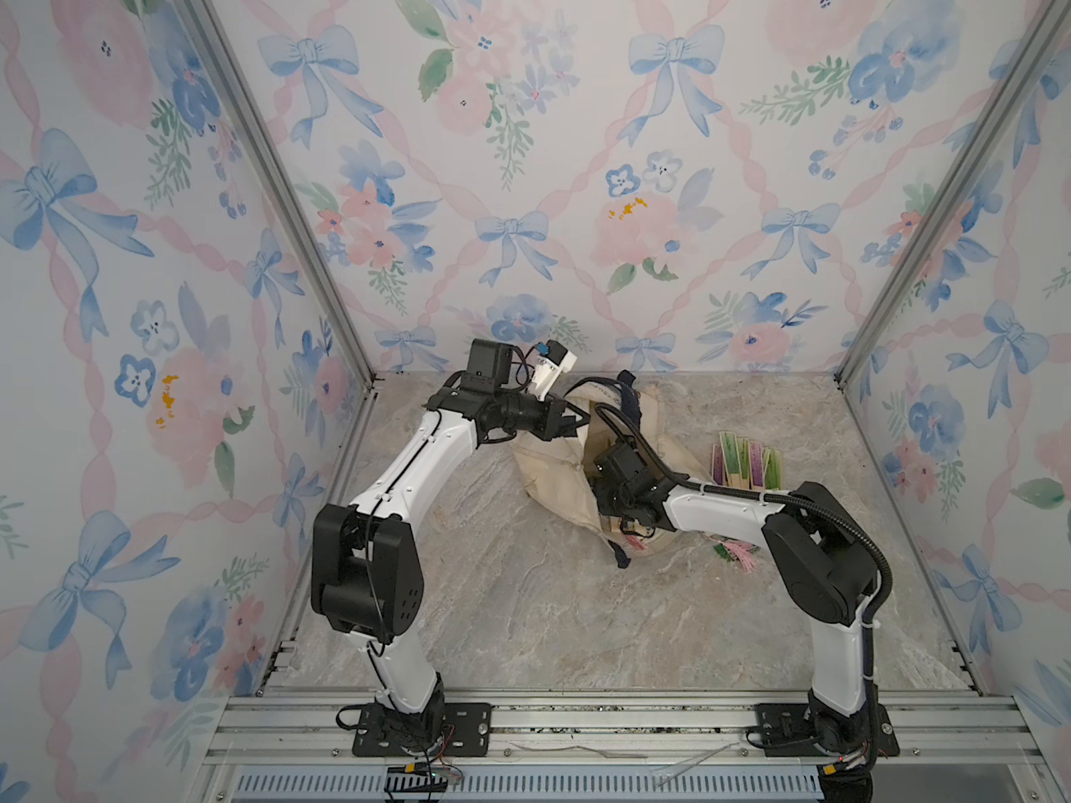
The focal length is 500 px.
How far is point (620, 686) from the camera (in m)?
0.804
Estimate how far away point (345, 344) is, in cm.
115.0
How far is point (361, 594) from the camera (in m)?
0.490
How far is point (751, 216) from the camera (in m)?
0.967
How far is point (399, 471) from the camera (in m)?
0.537
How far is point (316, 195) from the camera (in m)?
0.924
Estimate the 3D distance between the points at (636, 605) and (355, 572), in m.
0.531
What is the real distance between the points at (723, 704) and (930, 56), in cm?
105.5
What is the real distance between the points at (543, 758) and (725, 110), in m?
1.062
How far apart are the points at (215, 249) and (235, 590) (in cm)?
53.1
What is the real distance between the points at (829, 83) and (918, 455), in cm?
70.6
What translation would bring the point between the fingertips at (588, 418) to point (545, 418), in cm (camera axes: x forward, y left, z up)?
-8.3, 6.7, -0.2
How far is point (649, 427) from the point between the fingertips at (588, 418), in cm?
13.6
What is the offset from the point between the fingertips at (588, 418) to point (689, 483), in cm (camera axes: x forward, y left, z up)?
-13.5, -13.7, -9.3
